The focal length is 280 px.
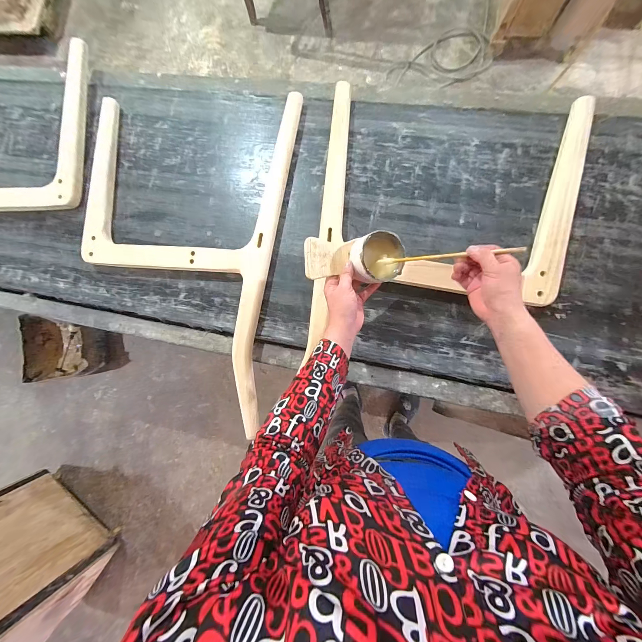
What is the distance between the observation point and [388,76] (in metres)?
1.377

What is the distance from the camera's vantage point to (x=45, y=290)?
0.730 meters

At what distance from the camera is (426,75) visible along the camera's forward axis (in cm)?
133.2

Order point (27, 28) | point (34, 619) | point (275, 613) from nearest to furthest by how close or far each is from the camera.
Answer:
point (275, 613)
point (34, 619)
point (27, 28)

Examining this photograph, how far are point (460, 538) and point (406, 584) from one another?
0.216ft

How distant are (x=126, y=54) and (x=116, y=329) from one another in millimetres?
1810

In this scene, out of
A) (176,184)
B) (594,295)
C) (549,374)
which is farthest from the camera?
(176,184)

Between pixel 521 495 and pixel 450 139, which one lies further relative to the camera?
pixel 521 495

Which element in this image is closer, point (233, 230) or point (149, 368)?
point (233, 230)

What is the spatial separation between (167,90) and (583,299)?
3.600ft

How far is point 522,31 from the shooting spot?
1136mm

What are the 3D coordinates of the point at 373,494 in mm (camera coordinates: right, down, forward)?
(48, 158, 253)

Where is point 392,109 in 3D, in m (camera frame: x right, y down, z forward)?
(0.160, -0.476, 0.628)

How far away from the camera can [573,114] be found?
0.555m

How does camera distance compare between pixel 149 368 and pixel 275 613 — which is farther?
pixel 149 368

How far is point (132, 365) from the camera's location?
1468 millimetres

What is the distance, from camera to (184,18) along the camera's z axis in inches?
60.28

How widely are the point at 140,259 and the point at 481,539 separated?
2.632 feet

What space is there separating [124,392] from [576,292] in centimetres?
184.4

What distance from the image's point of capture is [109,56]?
5.100 feet

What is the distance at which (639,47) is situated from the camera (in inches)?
47.31

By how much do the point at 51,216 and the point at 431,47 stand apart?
171.4 centimetres

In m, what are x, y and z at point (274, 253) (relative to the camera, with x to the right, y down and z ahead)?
(-0.107, -0.158, 0.648)
